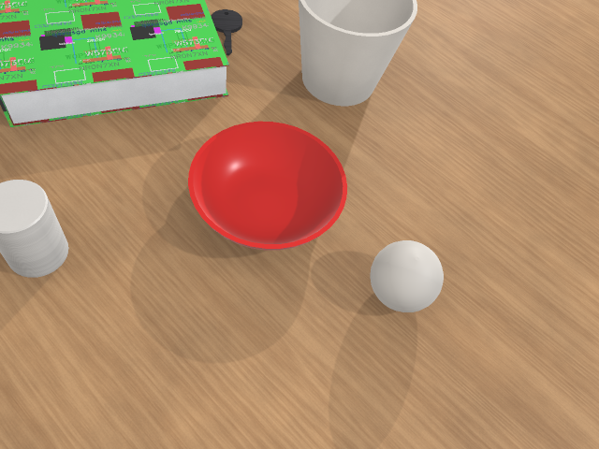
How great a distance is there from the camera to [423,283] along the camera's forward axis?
12.05 inches

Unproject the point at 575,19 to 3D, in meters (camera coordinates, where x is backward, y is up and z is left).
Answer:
(-0.532, 0.200, -0.268)

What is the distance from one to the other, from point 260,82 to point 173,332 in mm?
214

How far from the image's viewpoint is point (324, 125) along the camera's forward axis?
0.414 m

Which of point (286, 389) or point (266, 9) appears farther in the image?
point (266, 9)

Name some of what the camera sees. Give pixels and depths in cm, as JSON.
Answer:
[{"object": "key", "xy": [226, 25], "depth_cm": 45.9}, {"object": "cup", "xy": [349, 54], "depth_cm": 37.5}, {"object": "ball", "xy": [406, 276], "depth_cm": 30.6}, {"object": "cylinder", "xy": [30, 230], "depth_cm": 28.4}, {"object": "bowl", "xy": [268, 185], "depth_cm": 37.2}]

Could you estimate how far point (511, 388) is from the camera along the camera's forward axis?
0.319 meters

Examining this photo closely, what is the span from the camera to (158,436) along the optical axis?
0.282 meters

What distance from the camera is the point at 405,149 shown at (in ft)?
1.351

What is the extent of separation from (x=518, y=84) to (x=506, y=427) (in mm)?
293

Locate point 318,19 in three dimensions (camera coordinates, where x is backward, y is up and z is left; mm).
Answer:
(-362, 136, -13)

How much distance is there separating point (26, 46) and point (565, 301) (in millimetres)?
402

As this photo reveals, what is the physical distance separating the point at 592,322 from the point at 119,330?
0.292m

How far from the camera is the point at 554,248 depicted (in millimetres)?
378

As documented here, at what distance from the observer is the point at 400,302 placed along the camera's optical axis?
0.311 m

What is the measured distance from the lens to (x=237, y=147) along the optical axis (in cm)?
37.1

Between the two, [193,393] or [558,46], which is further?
[558,46]

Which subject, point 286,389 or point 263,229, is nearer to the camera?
point 286,389
